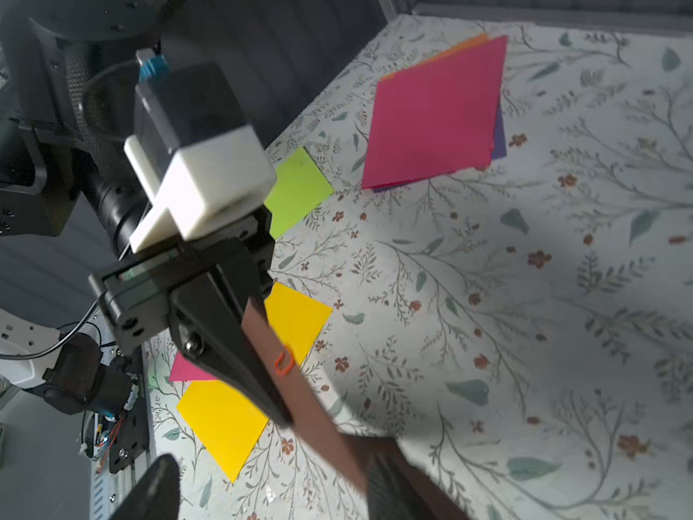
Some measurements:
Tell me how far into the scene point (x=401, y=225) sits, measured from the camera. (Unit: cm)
~44.3 centimeters
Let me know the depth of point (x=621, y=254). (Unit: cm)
~32.8 centimeters
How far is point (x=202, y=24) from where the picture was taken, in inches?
~23.2 inches
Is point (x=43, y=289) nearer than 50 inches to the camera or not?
yes
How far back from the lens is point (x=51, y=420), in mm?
~572 millimeters
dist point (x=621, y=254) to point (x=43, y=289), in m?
~0.923 meters
